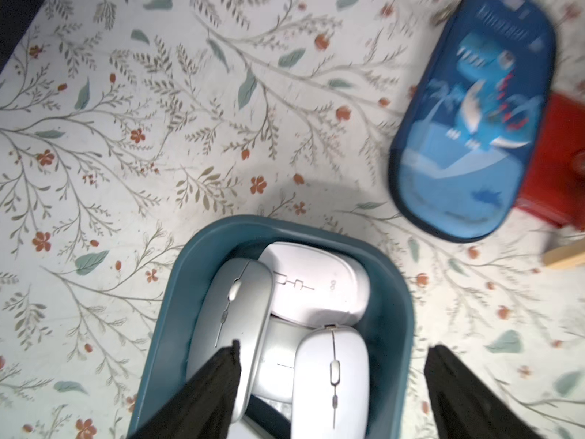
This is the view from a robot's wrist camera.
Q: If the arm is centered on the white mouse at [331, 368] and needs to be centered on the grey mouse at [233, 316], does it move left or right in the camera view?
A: left
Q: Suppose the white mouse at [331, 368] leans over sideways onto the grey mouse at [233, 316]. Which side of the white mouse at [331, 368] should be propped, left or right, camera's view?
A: left
